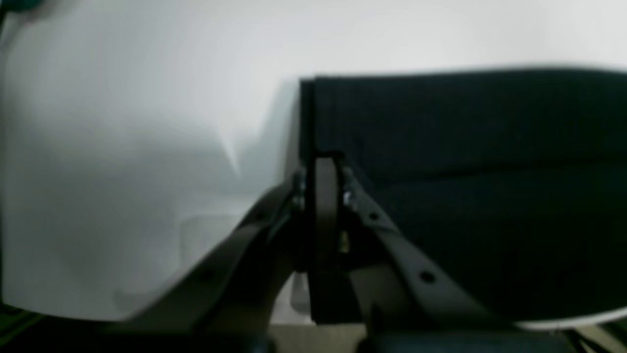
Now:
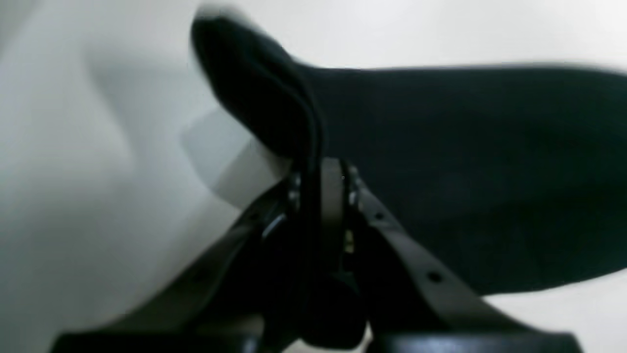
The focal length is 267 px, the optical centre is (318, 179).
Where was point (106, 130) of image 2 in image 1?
[200, 39]
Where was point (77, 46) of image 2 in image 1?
out of view
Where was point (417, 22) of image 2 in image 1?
out of view
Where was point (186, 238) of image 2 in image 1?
[278, 142]
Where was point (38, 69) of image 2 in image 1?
out of view
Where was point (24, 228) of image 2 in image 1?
[146, 130]
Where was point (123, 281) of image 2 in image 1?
[228, 176]
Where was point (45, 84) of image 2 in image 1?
out of view
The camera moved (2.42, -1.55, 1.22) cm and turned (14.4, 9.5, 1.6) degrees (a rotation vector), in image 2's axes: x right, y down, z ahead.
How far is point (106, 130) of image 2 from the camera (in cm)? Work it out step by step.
Match in image 1: (200, 39)
Lens distortion: small
Without the rotation = (200, 39) rotated by (-14.4, -9.5, -1.6) degrees = (154, 112)
Parallax in x = 154 - 106 = 48 px
Pixels from centre = 154 - 318 = -164 px
Depth = (focal length · move right - pixels from centre · move ahead) / parallax = (267 · 2.42 - (-164) · 1.22) / 48 = (646.14 - (-200.08)) / 48 = 846.22 / 48 = 17.6 cm
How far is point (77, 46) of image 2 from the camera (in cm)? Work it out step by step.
Match in image 1: out of view, so can't triangulate
Depth ≈ 17.7 cm
